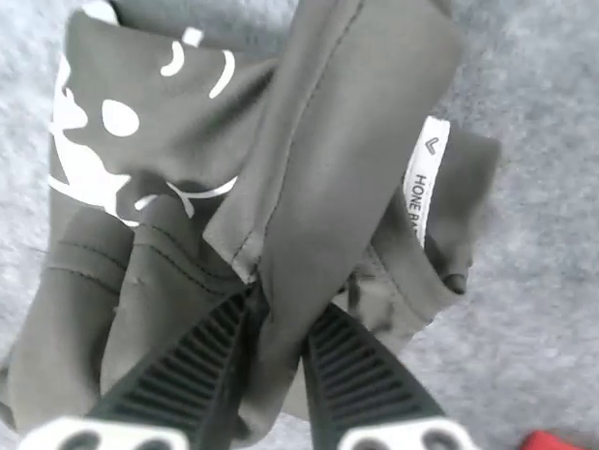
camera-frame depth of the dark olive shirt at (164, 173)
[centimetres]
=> 14.7 cm
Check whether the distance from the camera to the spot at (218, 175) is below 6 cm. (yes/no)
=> no
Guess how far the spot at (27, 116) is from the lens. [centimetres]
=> 16.0 cm
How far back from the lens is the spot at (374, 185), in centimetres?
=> 10.6 cm
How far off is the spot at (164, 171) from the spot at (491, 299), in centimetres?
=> 14.2 cm
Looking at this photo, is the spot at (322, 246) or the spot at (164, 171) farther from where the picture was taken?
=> the spot at (164, 171)
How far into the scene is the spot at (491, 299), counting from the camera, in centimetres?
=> 18.6 cm
